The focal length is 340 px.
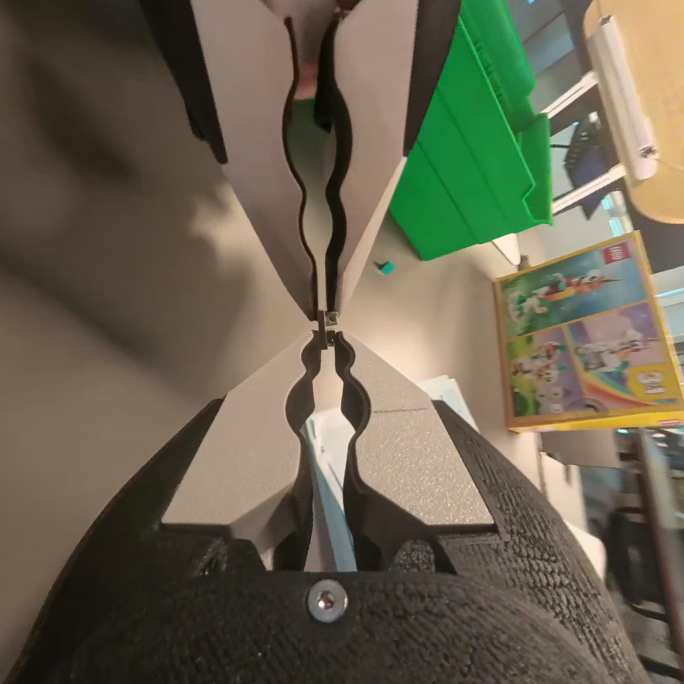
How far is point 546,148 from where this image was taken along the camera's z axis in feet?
1.110

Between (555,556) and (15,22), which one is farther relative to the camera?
(15,22)

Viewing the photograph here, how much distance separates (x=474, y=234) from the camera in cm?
28.7

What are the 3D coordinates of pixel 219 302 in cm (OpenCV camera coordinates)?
(-6.0, -1.8, 16.4)

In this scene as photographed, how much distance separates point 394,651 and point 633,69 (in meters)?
0.617

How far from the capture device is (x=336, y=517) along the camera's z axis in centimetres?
16.8

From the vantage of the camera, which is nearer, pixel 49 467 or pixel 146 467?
pixel 146 467

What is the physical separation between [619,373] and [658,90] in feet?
1.083

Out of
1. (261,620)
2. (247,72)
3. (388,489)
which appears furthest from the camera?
(247,72)

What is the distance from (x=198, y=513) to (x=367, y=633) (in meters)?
0.038

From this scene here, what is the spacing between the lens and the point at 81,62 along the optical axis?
0.148 meters

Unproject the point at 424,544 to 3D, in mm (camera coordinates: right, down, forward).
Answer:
(14, 36, 59)

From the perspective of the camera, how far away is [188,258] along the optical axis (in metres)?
0.159

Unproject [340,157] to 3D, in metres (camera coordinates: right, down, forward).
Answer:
(-0.001, -0.064, 0.124)

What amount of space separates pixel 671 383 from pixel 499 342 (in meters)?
0.154

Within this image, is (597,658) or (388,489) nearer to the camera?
(597,658)

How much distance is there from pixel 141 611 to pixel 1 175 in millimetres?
148

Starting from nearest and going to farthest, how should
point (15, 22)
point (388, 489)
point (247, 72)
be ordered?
point (388, 489) < point (247, 72) < point (15, 22)

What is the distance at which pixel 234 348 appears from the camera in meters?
0.163

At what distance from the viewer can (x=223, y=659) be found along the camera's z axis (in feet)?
0.135

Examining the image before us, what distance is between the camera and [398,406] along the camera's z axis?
0.093 m

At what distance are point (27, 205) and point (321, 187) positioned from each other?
171mm

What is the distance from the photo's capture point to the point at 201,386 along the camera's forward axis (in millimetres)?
146
